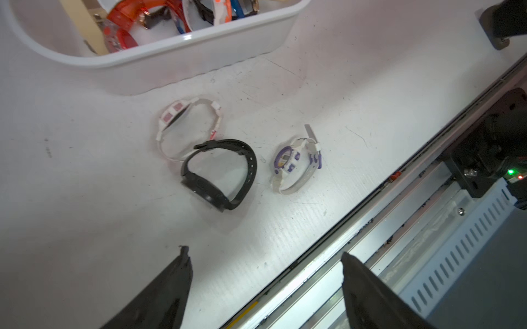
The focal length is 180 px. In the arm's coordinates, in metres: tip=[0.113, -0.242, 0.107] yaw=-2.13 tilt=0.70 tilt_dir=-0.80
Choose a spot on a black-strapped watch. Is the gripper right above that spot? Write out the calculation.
Black-strapped watch: at (195, 182)
Going straight down, the gripper lands at: (245, 234)
Gap right in the image ~ -0.046 m
Gap up in the image ~ 0.045 m
Image right, in the arm's axes = (cos(yaw), sin(yaw)) = (cos(-2.13), sin(-2.13)) = (-0.531, -0.848)
Image up, in the arm's axes = (-sin(yaw), cos(yaw)) = (0.848, -0.531)
Move = gap right * image right + gap up * image up = -0.046 * (-0.531, -0.848) + 0.045 * (0.848, -0.531) = (0.063, 0.015) m
New position = tip + move = (0.113, -0.242) + (0.063, 0.015) = (0.176, -0.227) m
Distance to move = sqrt(0.063**2 + 0.015**2) = 0.065 m
Lined up (within 0.02 m)? 0.065 >= 0.02, so no
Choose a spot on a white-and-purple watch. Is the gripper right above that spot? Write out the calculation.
White-and-purple watch: at (288, 158)
Going straight down, the gripper lands at: (245, 234)
Gap right in the image ~ 0.038 m
Gap up in the image ~ 0.070 m
Image right, in the arm's axes = (cos(yaw), sin(yaw)) = (cos(-2.13), sin(-2.13)) = (-0.531, -0.848)
Image up, in the arm's axes = (-sin(yaw), cos(yaw)) = (0.848, -0.531)
Move = gap right * image right + gap up * image up = 0.038 * (-0.531, -0.848) + 0.070 * (0.848, -0.531) = (0.039, -0.069) m
New position = tip + move = (0.113, -0.242) + (0.039, -0.069) = (0.152, -0.311) m
Distance to move = sqrt(0.039**2 + (-0.069)**2) = 0.079 m
Lined up (within 0.02 m)? 0.079 >= 0.02, so no
